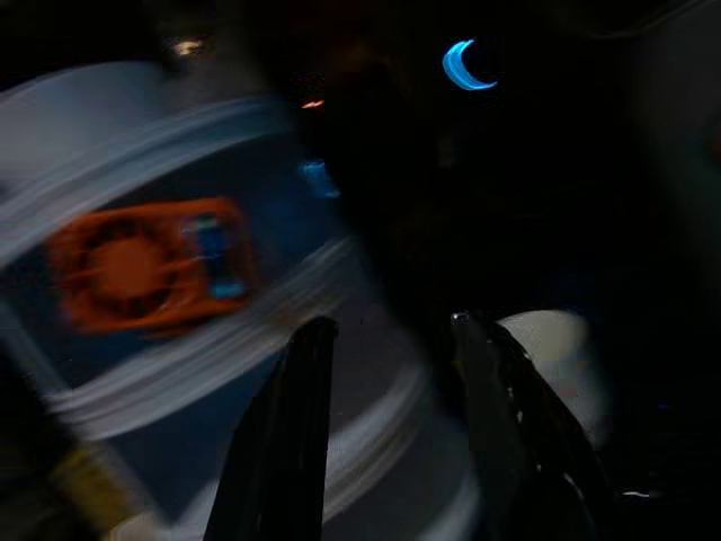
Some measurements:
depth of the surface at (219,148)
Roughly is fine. The surface at (219,148) lies at roughly 27 centimeters from the camera.
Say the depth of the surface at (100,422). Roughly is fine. From where the picture was taken, the surface at (100,422) is about 26 centimeters away.
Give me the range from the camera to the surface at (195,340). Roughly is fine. Measured from the camera, the surface at (195,340) is 25 centimeters away.
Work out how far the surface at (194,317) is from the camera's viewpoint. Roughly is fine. Along the camera's viewing axis, the surface at (194,317) is 25 centimeters out.
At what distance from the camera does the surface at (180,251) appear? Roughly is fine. The camera sees the surface at (180,251) at a depth of 25 centimeters.
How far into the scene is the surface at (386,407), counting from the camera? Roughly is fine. The surface at (386,407) has a depth from the camera of 30 centimeters.
